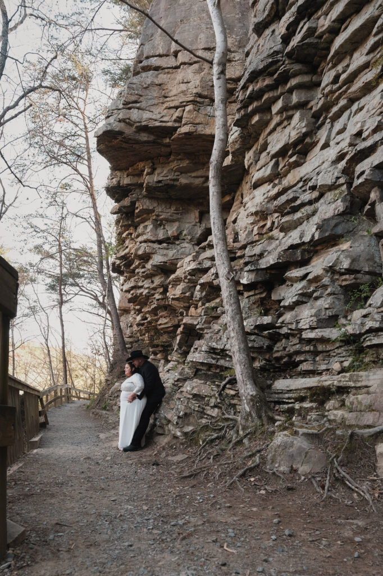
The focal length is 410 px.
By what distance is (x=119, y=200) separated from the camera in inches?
631

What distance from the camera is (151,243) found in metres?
15.1

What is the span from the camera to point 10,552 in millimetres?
3469

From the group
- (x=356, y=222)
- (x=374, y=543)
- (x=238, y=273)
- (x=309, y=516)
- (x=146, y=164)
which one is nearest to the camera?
(x=374, y=543)

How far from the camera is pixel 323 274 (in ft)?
22.4

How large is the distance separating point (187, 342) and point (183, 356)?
49 centimetres

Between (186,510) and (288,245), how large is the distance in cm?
492

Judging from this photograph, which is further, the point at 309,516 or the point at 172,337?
the point at 172,337

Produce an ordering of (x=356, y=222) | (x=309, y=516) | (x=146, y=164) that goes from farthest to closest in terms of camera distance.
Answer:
(x=146, y=164), (x=356, y=222), (x=309, y=516)

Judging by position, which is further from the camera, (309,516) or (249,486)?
(249,486)

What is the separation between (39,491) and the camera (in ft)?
18.1

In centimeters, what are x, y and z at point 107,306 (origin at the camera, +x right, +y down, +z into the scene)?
(-463, 101, 2236)

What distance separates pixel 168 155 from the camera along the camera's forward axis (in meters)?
14.1

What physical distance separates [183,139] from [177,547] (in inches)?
459

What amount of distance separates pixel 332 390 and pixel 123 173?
1187 centimetres

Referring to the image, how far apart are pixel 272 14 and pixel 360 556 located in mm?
10653

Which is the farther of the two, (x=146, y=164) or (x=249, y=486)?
(x=146, y=164)

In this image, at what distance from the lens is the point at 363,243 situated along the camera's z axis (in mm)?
6535

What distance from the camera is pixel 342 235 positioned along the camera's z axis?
6910mm

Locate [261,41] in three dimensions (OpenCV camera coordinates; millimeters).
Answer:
(1711, -6013, 9922)

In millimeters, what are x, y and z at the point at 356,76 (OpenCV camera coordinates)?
(3021, -3863, 7406)

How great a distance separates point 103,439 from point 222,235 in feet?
19.4

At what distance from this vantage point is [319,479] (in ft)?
15.7
